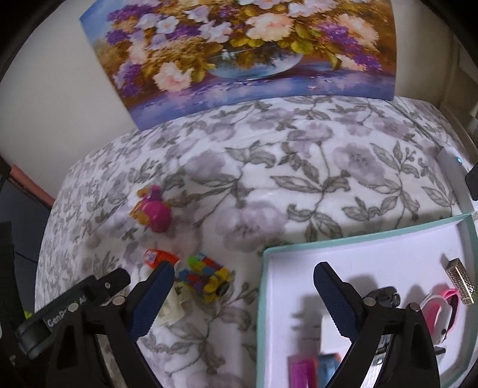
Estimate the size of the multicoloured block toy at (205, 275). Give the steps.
True size ≈ 4.7 cm
Opposite edges: (187, 260), (225, 293)
Size in pixels = √((225 - 187)² + (293 - 260)²) = 50 px
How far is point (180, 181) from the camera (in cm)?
25.1
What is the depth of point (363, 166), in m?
0.192
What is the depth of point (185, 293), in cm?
18.2
